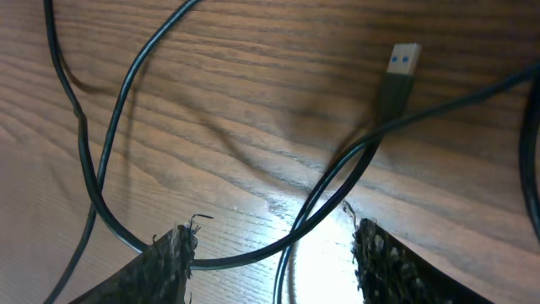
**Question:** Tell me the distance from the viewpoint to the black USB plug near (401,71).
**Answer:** Looks like 122 millimeters.

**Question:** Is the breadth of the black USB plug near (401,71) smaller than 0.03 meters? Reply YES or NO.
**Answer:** YES.

